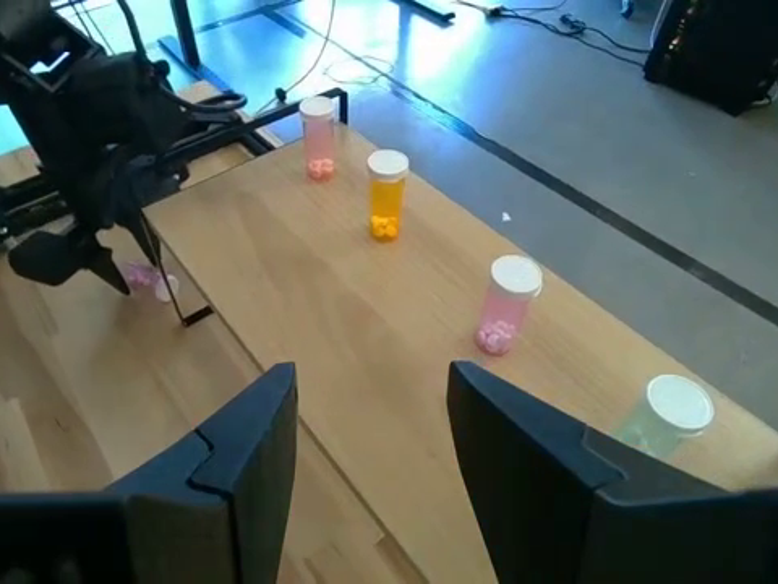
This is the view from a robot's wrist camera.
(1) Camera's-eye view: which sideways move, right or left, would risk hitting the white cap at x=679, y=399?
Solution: right
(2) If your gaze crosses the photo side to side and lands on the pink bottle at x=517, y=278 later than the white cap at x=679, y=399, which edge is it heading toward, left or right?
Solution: left
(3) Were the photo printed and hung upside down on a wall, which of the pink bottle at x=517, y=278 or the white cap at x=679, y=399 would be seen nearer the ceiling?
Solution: the white cap
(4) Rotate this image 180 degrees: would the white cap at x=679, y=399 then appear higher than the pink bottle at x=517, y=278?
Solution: yes
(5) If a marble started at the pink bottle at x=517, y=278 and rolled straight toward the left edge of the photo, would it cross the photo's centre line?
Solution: yes
